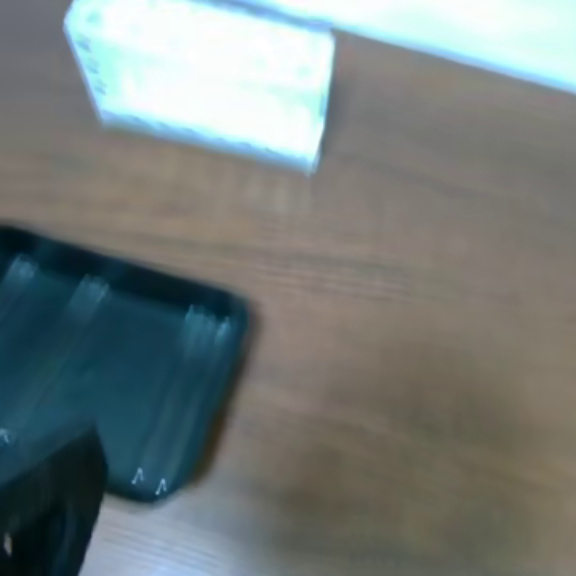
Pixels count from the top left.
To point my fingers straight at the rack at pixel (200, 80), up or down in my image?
Up
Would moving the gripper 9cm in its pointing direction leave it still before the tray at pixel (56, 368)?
Yep
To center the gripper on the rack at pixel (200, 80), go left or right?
Left
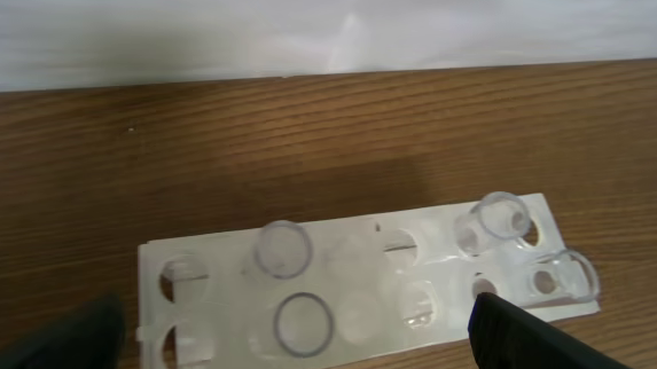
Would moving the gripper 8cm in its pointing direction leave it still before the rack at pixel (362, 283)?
Nope
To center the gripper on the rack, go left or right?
Right
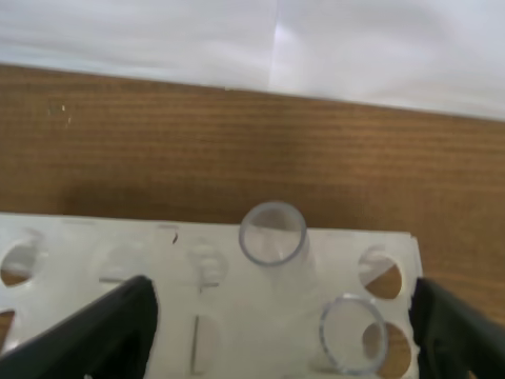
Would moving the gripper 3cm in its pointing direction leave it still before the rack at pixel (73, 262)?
Nope
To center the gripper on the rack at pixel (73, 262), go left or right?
Left
